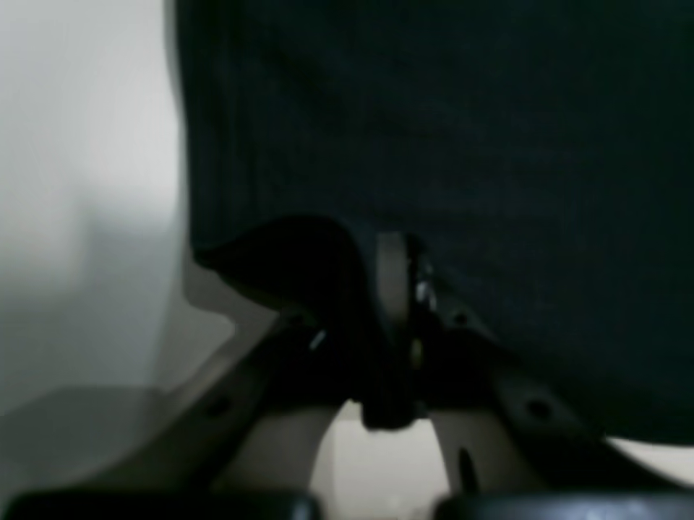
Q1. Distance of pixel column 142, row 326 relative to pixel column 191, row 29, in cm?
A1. 10.5 centimetres.

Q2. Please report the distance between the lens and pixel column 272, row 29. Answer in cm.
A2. 13.7 centimetres.

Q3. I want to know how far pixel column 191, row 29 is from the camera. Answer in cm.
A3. 14.4 centimetres.

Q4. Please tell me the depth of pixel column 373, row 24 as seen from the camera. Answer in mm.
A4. 145 millimetres.

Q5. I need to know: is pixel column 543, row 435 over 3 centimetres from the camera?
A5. Yes.

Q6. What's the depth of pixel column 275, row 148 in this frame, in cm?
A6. 13.7 centimetres.

